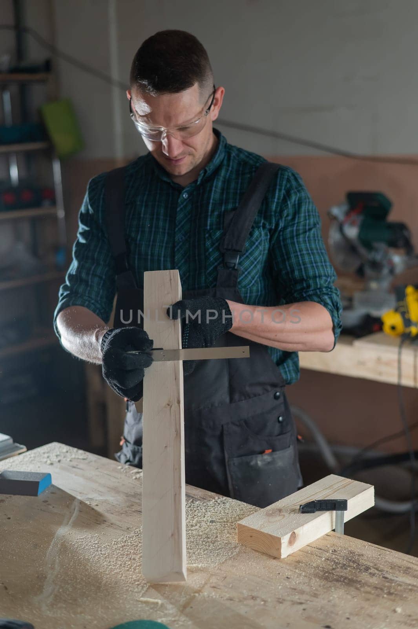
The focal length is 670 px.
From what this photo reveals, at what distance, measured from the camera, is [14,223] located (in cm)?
438

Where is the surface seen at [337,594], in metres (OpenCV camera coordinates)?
(0.19, 0.42, 1.00)

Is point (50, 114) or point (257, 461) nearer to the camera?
point (257, 461)

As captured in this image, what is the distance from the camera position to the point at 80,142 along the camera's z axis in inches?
157

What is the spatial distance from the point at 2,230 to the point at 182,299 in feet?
11.2

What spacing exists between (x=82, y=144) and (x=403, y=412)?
7.99 feet

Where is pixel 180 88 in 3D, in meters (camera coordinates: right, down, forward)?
(-0.06, -0.47, 1.38)

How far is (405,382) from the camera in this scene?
7.65ft

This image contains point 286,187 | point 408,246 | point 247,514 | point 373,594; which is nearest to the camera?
point 373,594

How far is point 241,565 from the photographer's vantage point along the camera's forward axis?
3.56ft

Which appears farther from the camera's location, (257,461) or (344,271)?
(344,271)

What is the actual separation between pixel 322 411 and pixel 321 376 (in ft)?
0.61

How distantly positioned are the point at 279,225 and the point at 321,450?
1839 mm

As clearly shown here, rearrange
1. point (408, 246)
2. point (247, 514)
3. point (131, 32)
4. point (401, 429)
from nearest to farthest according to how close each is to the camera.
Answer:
point (247, 514)
point (408, 246)
point (401, 429)
point (131, 32)

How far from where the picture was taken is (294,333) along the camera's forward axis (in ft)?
4.67

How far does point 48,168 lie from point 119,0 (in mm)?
1175

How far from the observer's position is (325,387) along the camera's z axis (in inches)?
130

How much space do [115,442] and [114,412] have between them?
162 mm

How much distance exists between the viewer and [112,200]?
5.24 ft

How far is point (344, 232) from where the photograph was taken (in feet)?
8.54

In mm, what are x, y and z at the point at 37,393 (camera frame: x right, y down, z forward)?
(-1087, 500, 4215)

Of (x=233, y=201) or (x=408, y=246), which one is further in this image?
(x=408, y=246)

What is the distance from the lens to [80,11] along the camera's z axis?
3822 mm
